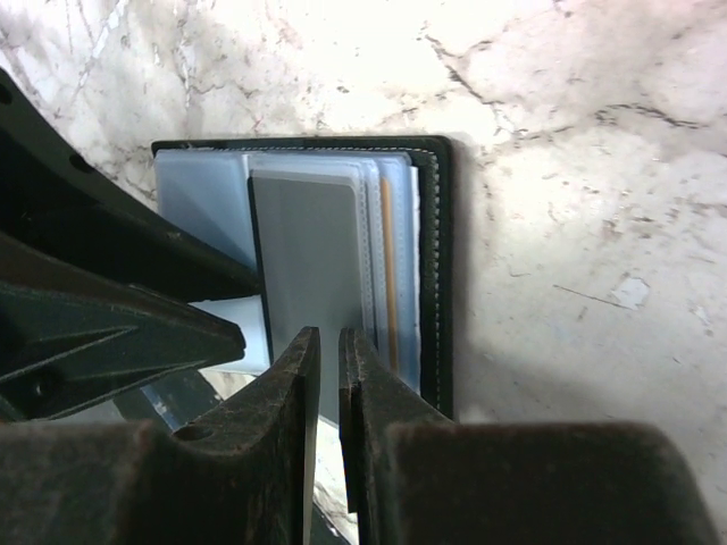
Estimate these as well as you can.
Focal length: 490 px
camera-to-pixel (113, 77) distance - 246 millimeters.
depth to pixel (93, 117) - 274 millimeters.
pixel (335, 109) compared to pixel (644, 400), nearer - Pixel (644, 400).
pixel (613, 43) to pixel (644, 400) dist - 79 millimeters.
pixel (373, 78) or pixel (613, 43) farther away - Pixel (373, 78).
pixel (717, 269) observed depth - 98 millimeters.
pixel (113, 77) to pixel (373, 78) straight line - 173 millimeters.
